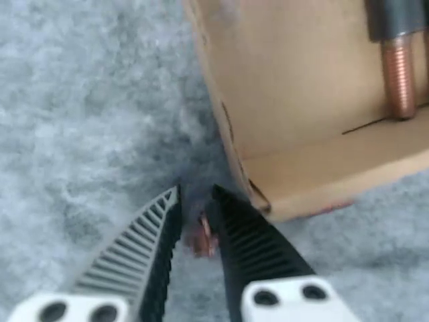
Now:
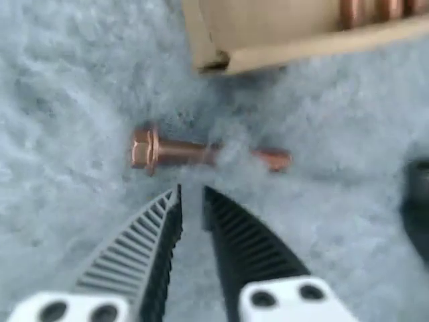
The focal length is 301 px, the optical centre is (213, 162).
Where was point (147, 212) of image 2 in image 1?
on the gripper
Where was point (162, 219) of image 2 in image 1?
on the gripper
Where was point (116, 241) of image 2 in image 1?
on the gripper
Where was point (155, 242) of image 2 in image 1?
on the gripper
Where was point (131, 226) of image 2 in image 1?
on the gripper
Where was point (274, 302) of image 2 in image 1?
on the gripper
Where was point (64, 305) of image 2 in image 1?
on the gripper
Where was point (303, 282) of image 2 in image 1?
on the gripper
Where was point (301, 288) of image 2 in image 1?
on the gripper
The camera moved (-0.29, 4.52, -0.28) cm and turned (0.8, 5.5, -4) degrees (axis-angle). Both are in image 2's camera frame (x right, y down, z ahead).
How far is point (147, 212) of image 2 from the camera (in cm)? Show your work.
Same point in image 1: it moves with the camera, so can't triangulate
Estimated depth ≈ 10.9 cm
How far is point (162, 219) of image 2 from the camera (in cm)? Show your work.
Same point in image 1: it moves with the camera, so can't triangulate
Estimated depth ≈ 10.6 cm
